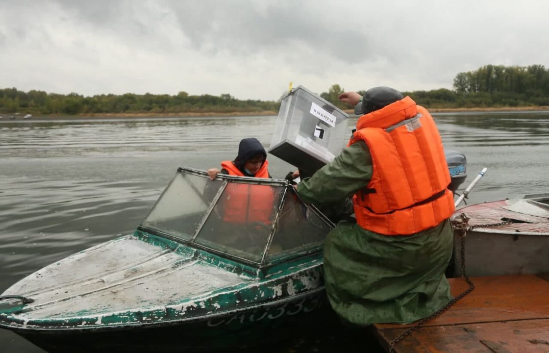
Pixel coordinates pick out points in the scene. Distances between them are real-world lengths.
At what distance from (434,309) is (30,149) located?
66.5 feet

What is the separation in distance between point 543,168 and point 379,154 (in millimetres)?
12576

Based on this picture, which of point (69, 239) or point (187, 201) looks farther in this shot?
point (69, 239)

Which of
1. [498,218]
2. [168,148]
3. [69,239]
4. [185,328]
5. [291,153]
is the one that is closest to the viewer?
[185,328]

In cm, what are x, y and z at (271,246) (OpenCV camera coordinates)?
(-2, 53, 349)

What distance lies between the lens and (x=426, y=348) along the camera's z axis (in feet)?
9.84

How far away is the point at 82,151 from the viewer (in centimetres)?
1878

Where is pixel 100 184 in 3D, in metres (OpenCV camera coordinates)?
(-4.27, 0.19, 11.27)

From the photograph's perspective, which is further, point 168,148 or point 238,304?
point 168,148

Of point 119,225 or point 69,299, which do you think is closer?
point 69,299

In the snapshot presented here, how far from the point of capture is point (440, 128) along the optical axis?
3281 centimetres

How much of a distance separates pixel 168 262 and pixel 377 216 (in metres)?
1.71

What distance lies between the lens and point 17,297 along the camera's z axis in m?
3.21

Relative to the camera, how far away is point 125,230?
7.30m

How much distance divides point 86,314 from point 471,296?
2973mm

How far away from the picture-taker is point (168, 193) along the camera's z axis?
4.40 meters

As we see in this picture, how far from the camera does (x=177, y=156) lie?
16.9m

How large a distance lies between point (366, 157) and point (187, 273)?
1604mm

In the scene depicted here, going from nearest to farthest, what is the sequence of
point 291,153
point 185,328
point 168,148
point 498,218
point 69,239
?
point 185,328 → point 291,153 → point 498,218 → point 69,239 → point 168,148

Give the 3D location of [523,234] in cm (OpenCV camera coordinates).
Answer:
(225, 53, 415)

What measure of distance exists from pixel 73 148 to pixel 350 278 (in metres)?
19.3

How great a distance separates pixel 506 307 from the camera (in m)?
3.58

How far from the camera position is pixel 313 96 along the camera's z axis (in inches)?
164
